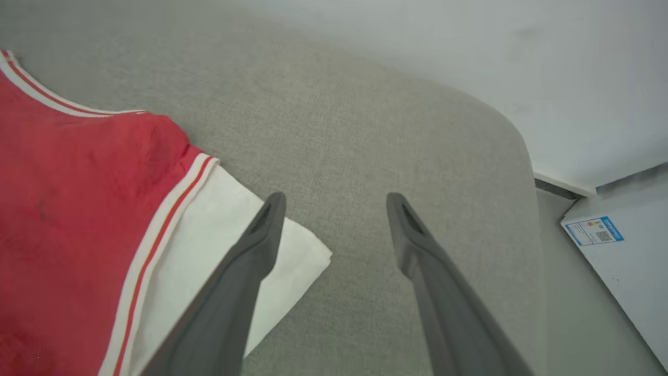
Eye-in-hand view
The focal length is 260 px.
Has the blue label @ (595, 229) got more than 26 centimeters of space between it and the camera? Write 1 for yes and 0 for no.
1
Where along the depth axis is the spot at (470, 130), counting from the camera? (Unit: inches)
12.4 inches.
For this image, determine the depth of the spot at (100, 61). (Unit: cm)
23.0 centimeters.
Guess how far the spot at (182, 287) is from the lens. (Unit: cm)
17.9 centimeters.
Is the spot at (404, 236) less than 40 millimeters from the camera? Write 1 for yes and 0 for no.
0
